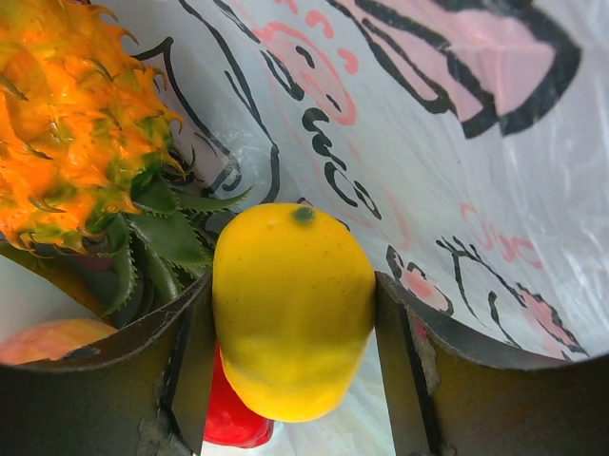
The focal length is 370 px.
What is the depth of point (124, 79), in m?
0.14
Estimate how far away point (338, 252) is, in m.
0.13
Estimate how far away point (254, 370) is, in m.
0.12
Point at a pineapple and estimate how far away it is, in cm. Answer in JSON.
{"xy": [88, 151], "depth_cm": 13.2}
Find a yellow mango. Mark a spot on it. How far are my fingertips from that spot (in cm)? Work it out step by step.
Where the fingertips would meet: at (297, 280), depth ≈ 14.9 cm
Yellow mango: at (292, 292), depth ≈ 12.2 cm
Forward = object depth - fingertip depth = 12.2 - 14.9 = -2.7 cm
Right of the fingertips ≈ -0.1 cm
Down from the fingertips ≈ 0.0 cm
Straight-line distance = √(forward² + right² + down²) = √((-2.7)² + (-0.1)² + 0.0²) = 2.7 cm
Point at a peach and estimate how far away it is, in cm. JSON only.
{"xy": [51, 339], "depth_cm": 14.7}
